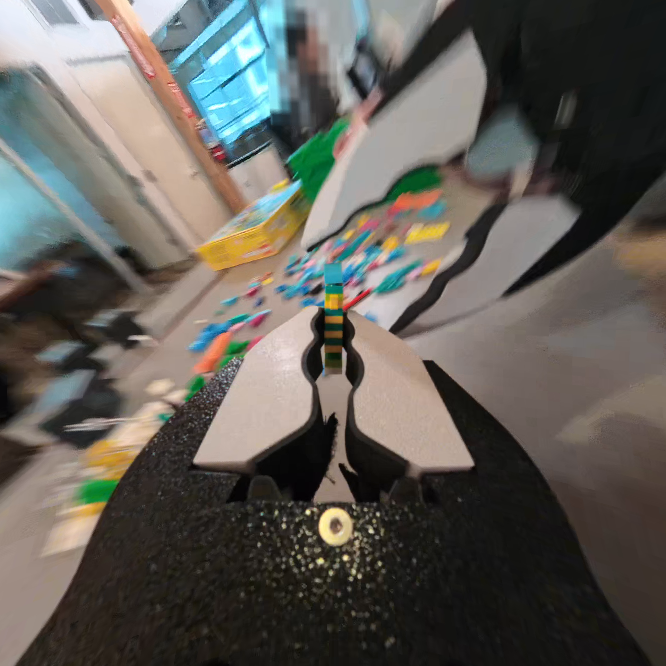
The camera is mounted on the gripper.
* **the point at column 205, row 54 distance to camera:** 441.9 centimetres.
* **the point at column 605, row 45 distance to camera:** 8.7 centimetres.
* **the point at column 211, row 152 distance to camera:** 318.6 centimetres.
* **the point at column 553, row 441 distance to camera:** 15.2 centimetres.
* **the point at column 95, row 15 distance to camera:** 342.5 centimetres.
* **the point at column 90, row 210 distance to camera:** 408.0 centimetres.
